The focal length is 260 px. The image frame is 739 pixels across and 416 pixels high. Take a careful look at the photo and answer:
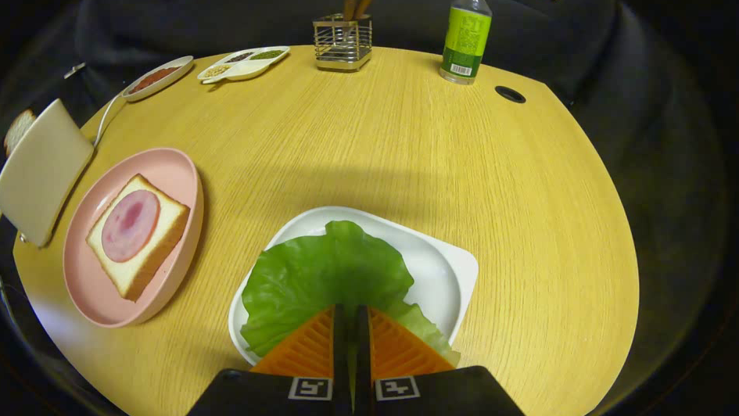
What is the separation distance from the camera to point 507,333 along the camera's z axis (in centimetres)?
14.9

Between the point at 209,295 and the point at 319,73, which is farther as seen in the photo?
the point at 319,73

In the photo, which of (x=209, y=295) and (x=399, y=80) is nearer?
(x=209, y=295)

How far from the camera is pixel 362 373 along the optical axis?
79 mm

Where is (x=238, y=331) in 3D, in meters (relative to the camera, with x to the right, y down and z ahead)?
(-0.086, 0.095, 0.136)

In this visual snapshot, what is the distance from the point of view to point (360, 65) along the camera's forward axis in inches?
13.84

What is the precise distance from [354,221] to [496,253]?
0.118 metres

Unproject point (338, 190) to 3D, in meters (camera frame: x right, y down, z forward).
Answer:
(-0.027, -0.017, 0.219)

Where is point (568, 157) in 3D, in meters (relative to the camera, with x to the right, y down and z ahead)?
(0.272, -0.078, 0.264)

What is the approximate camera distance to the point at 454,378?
0.064 metres

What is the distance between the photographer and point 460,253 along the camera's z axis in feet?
0.599

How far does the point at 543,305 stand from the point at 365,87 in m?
0.364

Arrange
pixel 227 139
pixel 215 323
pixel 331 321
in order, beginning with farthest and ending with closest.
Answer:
pixel 227 139 > pixel 215 323 > pixel 331 321

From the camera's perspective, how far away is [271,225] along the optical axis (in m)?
0.197

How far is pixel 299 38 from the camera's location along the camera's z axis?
465mm

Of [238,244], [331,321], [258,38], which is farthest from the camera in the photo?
[258,38]

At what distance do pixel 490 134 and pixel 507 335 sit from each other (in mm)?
250

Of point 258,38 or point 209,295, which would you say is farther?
point 258,38

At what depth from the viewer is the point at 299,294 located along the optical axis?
15.2 cm

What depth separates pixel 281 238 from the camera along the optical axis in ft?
0.592

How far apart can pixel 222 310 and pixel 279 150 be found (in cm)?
18.2

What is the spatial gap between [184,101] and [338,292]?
1.471 ft

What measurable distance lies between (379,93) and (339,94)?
5.5 centimetres
